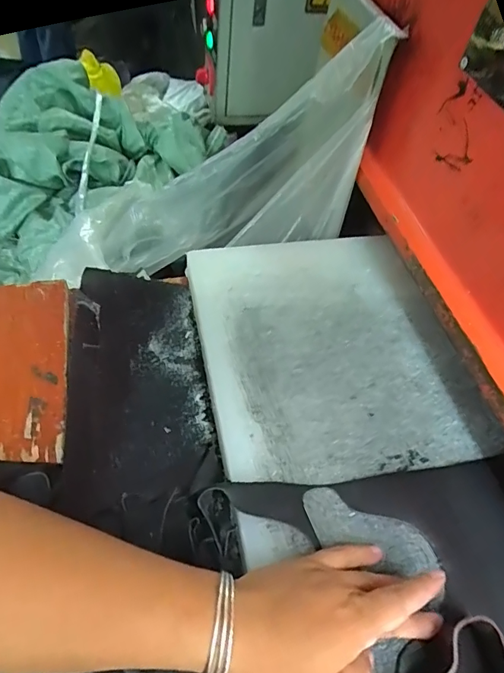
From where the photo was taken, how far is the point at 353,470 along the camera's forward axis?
38.2cm

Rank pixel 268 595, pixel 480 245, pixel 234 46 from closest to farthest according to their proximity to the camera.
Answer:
1. pixel 268 595
2. pixel 480 245
3. pixel 234 46

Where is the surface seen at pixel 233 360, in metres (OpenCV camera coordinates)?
(-0.018, 0.023, 0.434)

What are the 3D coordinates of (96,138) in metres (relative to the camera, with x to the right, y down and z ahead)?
(-0.328, -0.418, 0.944)

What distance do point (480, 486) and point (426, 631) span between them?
132 millimetres

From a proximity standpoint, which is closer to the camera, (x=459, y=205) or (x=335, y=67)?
(x=459, y=205)

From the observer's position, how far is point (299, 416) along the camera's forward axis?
407mm

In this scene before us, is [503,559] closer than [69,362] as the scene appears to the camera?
Yes

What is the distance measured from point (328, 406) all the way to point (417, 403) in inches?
3.49

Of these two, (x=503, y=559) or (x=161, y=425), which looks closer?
(x=503, y=559)

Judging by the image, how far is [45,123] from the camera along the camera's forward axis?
814 mm

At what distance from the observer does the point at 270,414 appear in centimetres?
40.7

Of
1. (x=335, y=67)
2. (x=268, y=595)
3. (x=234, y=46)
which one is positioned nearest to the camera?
(x=268, y=595)

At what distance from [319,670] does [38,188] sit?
0.906 meters

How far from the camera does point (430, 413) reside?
0.424 m

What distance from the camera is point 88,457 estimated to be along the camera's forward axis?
1.263 feet

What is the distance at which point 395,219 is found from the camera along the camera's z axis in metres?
0.487

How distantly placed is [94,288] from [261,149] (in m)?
0.292

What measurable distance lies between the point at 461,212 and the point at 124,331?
34.7 cm

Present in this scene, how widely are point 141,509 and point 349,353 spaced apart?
0.243m

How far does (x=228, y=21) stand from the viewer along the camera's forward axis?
0.819m

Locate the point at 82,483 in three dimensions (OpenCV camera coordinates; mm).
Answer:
(-140, 121, 368)

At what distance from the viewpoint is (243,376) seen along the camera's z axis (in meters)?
0.424
